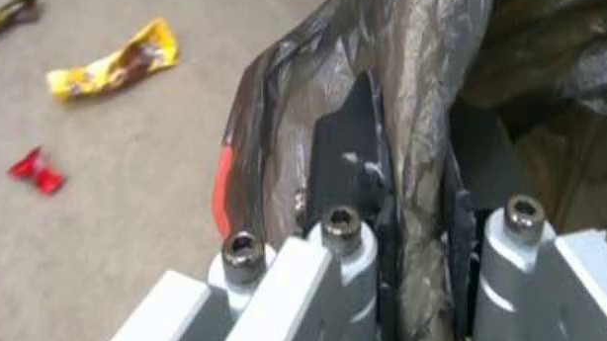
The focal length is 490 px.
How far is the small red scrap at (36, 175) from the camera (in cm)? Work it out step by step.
Physical span ≈ 6.3 cm
Endpoints: (22, 159), (53, 194)
Span in pixels = √((53 − 22)² + (194 − 159)²) = 47 px
Depth = focal length × physical span ÷ span in pixels = 490 × 6.3 ÷ 47 = 65.7 cm
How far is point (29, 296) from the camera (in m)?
0.578
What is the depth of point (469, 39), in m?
0.120
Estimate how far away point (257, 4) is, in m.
0.914
